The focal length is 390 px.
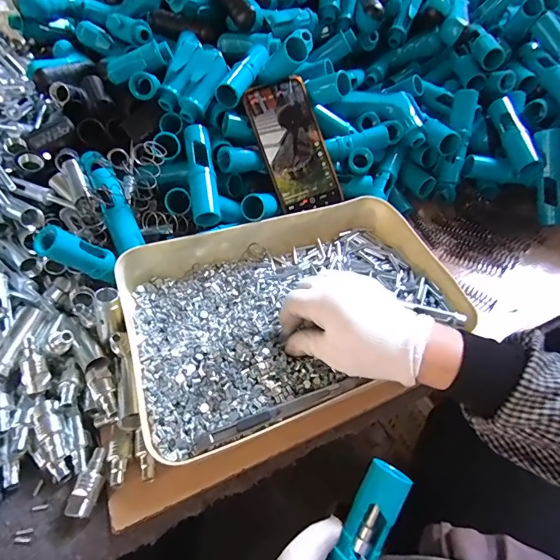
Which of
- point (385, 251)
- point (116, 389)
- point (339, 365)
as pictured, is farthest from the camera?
point (385, 251)

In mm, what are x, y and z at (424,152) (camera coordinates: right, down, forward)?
(202, -178, 539)

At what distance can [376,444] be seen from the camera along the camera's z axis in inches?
34.90

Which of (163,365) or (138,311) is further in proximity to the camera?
(138,311)

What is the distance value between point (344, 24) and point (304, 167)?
28.9cm

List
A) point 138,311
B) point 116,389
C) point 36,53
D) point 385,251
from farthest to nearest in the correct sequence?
point 36,53, point 385,251, point 138,311, point 116,389

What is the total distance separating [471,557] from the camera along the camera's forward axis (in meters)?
0.426

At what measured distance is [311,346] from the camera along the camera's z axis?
1.101 feet

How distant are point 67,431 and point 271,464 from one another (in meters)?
0.185

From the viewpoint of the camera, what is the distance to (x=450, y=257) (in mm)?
497

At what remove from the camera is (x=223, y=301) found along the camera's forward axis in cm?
41.5

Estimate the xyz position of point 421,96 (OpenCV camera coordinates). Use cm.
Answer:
(20.7, -26.7, 56.4)

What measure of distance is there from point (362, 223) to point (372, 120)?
145 millimetres

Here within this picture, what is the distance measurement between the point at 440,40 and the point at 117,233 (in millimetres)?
564

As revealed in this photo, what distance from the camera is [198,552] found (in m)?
0.529

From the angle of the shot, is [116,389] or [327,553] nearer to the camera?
[327,553]

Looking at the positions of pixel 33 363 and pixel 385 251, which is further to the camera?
pixel 385 251

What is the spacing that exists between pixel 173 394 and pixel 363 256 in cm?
27.3

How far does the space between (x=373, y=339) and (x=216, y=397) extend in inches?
5.52

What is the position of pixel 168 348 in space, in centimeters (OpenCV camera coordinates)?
(-10.4, 6.3, 35.9)

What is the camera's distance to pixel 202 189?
42.3cm

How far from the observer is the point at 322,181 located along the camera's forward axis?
471mm

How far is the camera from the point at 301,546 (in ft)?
0.811
